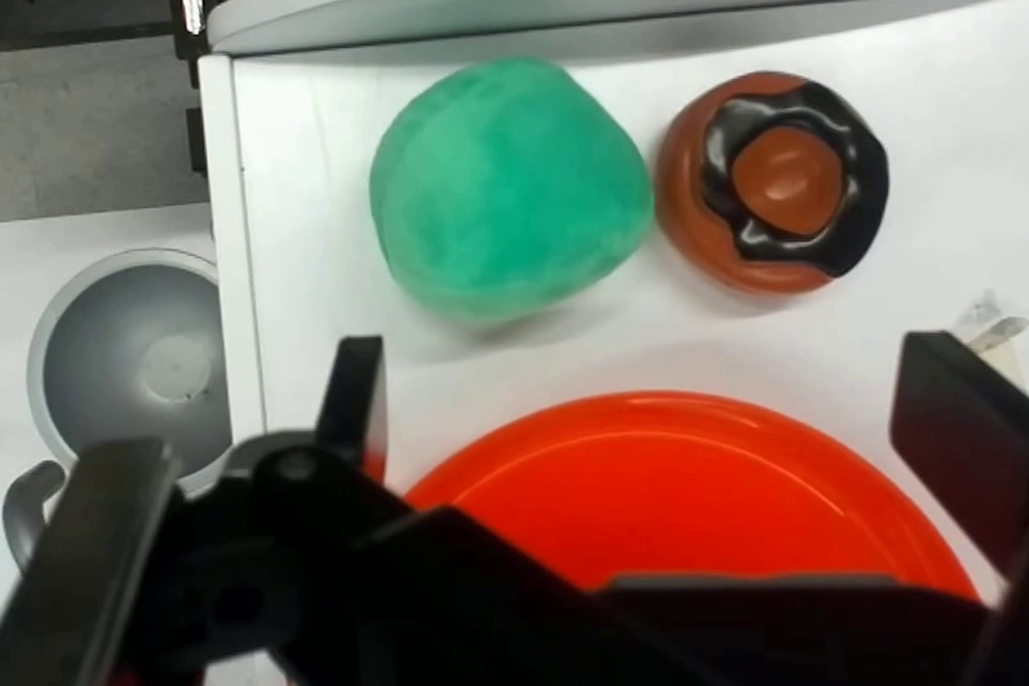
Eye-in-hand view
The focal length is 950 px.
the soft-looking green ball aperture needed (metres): 0.06
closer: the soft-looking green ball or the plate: soft-looking green ball
